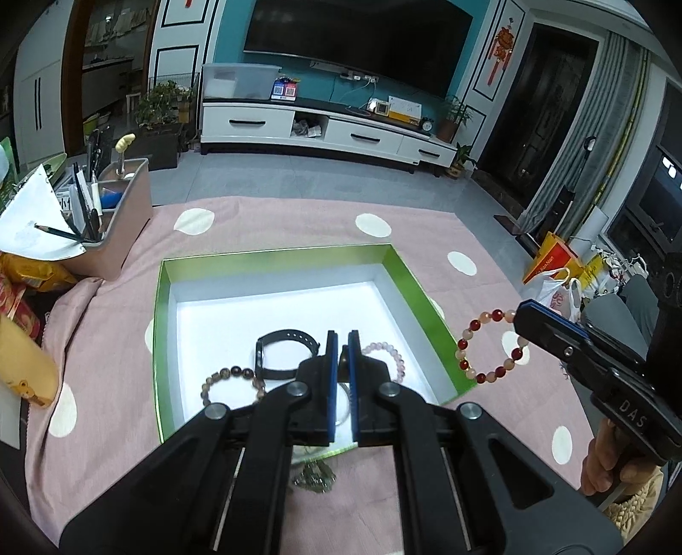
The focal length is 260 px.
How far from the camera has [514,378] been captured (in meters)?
0.316

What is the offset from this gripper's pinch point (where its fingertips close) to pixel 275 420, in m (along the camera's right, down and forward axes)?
(-0.018, 0.008, -0.066)

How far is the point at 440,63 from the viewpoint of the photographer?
1549 mm

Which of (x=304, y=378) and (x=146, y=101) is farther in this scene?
(x=146, y=101)

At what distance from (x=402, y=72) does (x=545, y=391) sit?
218.0cm

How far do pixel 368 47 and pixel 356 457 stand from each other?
2.166 m

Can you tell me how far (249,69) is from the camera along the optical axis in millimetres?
1151

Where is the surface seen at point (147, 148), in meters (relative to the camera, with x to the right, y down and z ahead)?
(-1.149, -0.724, 1.114)

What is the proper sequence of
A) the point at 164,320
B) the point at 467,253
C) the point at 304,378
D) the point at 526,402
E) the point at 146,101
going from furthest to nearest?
the point at 146,101 → the point at 467,253 → the point at 526,402 → the point at 164,320 → the point at 304,378

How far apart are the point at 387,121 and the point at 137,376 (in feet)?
6.672

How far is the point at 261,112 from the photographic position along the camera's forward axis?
1.374m

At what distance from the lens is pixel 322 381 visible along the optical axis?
86mm

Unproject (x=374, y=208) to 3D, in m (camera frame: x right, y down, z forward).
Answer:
(0.072, -0.130, 0.538)

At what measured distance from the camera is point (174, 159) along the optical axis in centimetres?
124.7

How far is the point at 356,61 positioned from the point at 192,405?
2100 mm

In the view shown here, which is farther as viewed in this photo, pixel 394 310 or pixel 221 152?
pixel 221 152

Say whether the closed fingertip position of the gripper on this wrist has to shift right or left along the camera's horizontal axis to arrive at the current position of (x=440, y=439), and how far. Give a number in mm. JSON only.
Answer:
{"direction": "right", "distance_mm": 32}

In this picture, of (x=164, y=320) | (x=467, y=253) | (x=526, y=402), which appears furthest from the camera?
(x=467, y=253)

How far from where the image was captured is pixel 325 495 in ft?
0.566

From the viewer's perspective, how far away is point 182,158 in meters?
1.382

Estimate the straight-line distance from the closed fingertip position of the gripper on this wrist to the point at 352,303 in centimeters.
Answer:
21.3

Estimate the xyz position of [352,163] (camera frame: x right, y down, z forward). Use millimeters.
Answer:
(91, -819, 1885)

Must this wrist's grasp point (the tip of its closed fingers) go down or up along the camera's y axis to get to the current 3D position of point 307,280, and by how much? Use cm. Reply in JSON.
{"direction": "up", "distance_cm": 2.3}

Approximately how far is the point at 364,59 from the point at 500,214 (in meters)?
1.794

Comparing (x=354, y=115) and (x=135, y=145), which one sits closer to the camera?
(x=135, y=145)

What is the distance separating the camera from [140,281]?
0.271m

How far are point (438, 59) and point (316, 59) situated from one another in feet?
3.336
